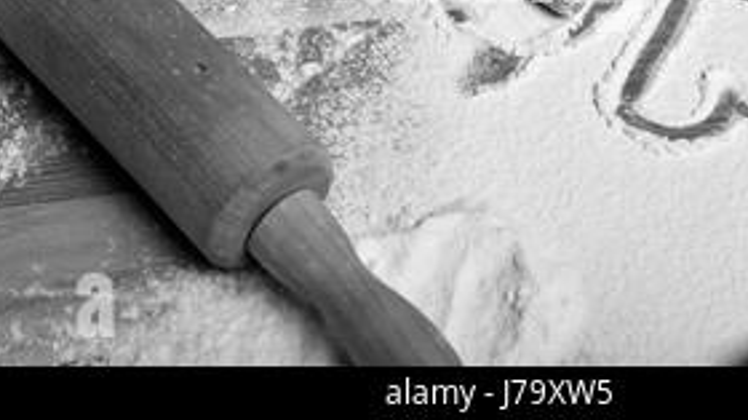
**Question:** Depth of the rolling pin handle at 343,287 from the viewer?
(A) 69 centimetres (B) 112 centimetres
**Answer:** (A)

